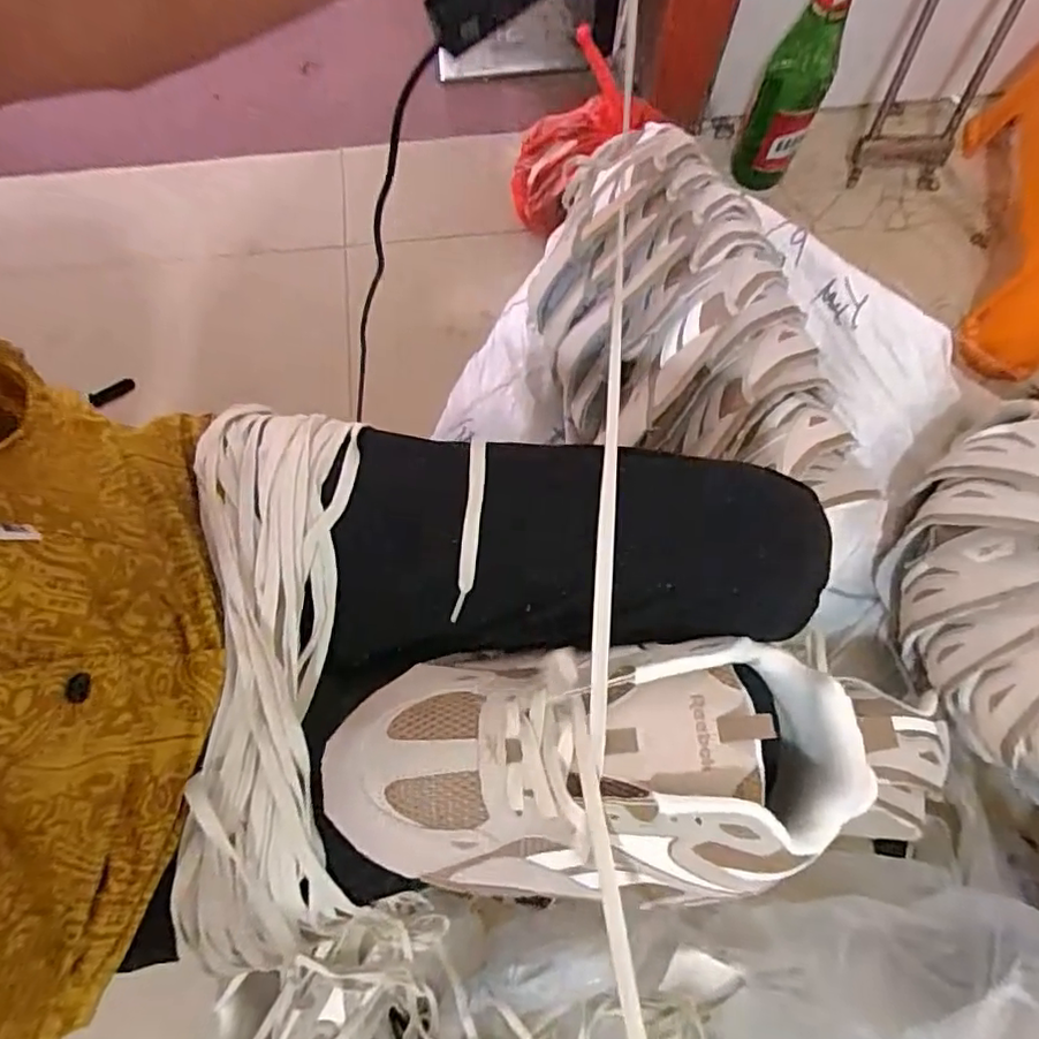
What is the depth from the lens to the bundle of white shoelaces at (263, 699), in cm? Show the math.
Opposite edges: (256, 405), (252, 972)
Physical size parallel to the image plane ≈ 30.9 cm
Size in pixels = √((256 − 252)² + (972 − 405)²) = 567 px
Focal length ≈ 670 px
Depth = focal length × physical size ÷ size in pixels = 670 × 30.9 ÷ 567 = 36.5 cm
